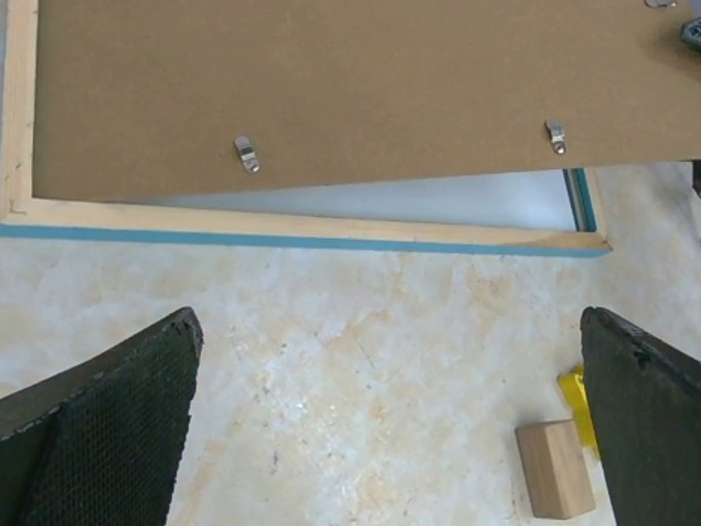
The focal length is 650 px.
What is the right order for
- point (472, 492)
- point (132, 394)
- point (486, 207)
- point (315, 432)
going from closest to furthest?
point (132, 394)
point (315, 432)
point (472, 492)
point (486, 207)

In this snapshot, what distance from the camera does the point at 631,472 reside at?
4.50 inches

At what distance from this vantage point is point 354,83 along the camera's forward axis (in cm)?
38.0

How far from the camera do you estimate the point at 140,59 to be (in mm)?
379

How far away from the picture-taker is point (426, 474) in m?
0.41

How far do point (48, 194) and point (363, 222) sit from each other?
18.2 centimetres

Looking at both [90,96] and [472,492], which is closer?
[90,96]

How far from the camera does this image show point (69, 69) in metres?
0.37

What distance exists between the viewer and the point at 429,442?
0.42 metres

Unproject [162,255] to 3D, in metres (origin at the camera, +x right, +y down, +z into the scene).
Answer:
(-0.105, -0.004, 0.373)

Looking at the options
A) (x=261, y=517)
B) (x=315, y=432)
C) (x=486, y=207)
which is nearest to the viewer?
(x=261, y=517)

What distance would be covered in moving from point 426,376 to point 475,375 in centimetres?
4.2

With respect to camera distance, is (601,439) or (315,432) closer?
(601,439)

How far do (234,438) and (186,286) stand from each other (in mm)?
89

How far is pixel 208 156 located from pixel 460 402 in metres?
0.23

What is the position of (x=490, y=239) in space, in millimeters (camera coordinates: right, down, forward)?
(102, -18, 466)

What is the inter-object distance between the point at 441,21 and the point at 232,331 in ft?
0.74

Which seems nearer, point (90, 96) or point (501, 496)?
point (90, 96)

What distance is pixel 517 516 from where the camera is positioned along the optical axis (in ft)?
1.42

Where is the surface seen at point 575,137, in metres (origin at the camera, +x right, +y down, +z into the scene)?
(0.133, -0.074, 0.370)

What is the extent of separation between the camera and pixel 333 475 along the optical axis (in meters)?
0.38

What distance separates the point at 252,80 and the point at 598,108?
207mm

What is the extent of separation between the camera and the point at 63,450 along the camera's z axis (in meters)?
0.09
